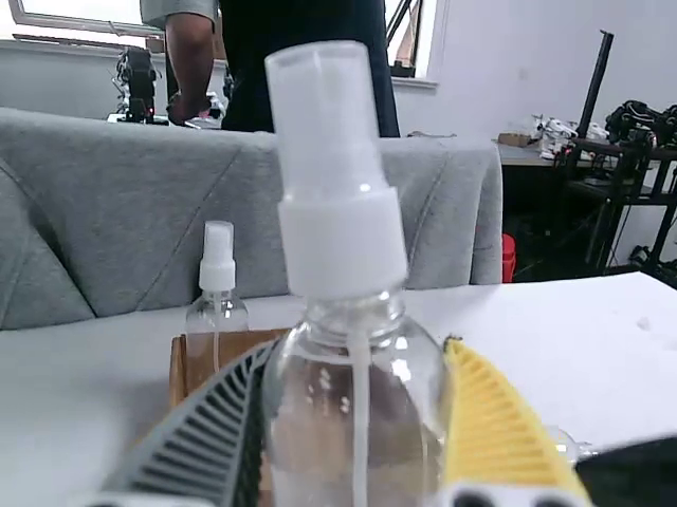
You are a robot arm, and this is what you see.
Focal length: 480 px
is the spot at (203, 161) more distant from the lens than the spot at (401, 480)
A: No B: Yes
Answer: B
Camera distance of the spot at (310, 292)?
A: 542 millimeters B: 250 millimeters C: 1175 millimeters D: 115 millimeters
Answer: D
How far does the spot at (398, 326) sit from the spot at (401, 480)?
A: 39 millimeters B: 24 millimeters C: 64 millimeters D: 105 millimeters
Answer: A
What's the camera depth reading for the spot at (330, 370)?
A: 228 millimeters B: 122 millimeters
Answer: B
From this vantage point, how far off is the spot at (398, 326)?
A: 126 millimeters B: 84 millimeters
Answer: A
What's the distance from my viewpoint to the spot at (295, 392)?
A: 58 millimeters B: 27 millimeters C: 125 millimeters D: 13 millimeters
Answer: C
